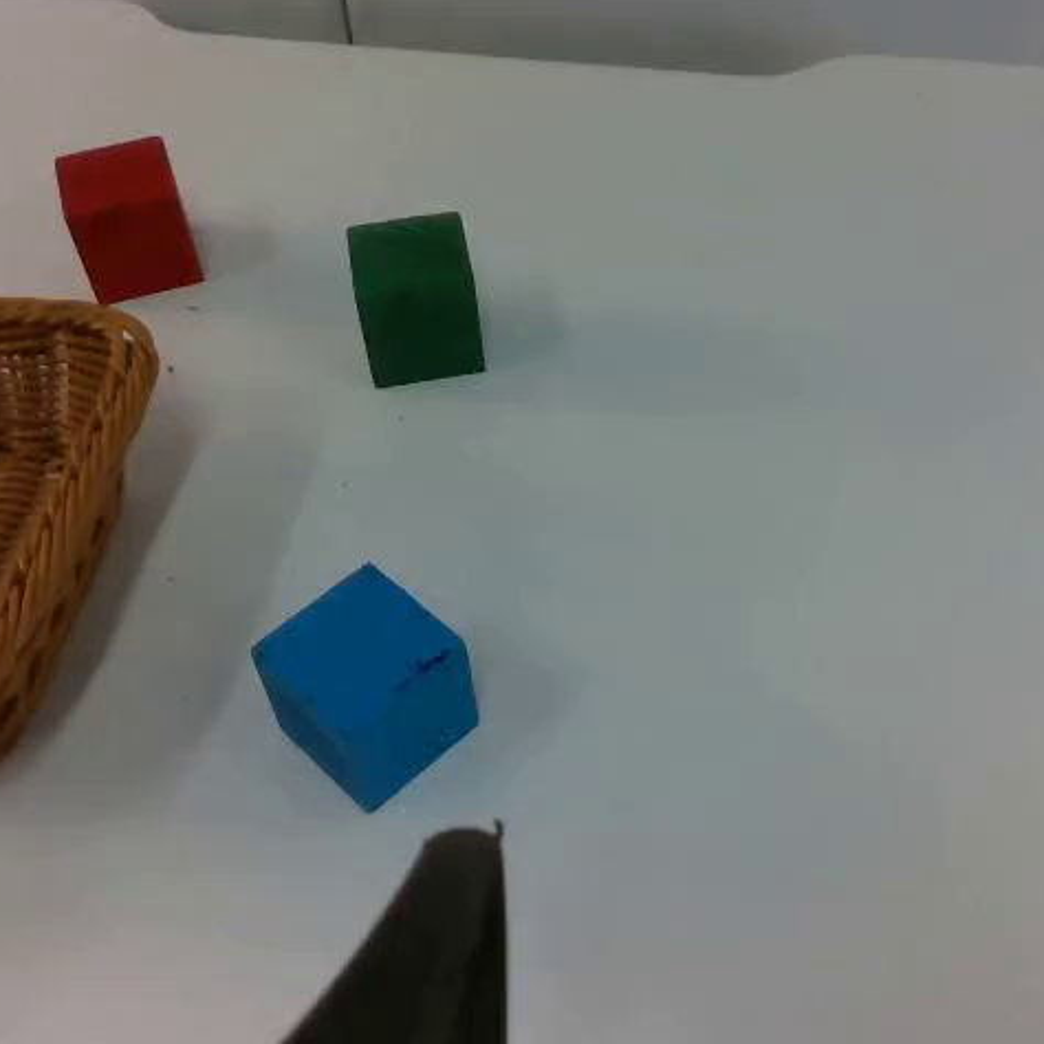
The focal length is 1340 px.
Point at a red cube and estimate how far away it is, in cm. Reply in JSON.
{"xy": [131, 216], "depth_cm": 58.5}
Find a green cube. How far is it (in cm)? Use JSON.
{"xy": [417, 300], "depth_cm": 53.9}
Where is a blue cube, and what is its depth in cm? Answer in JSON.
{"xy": [368, 681], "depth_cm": 41.4}
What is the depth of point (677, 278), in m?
0.612
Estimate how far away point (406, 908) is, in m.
0.100
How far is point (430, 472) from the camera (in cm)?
53.9
